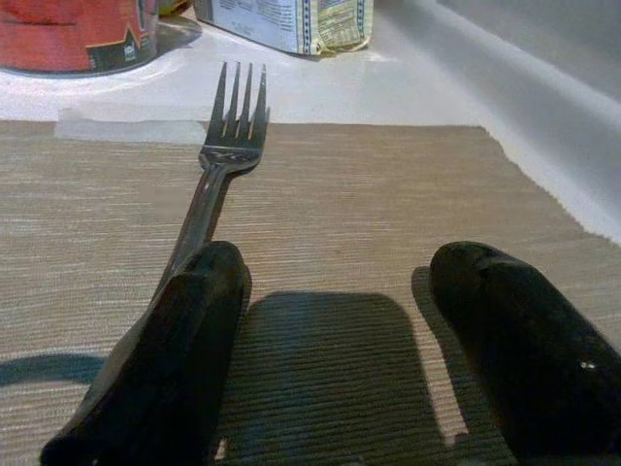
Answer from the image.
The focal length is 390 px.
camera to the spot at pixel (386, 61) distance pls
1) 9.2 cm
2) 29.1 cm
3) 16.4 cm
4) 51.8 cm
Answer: 2
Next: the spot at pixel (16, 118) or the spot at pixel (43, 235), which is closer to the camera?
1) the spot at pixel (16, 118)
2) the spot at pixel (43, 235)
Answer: 2
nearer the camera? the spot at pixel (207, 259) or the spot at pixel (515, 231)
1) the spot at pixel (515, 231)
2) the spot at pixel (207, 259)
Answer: 2
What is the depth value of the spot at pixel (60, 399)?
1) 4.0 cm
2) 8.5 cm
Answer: 2
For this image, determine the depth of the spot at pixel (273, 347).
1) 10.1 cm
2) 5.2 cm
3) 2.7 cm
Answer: 1
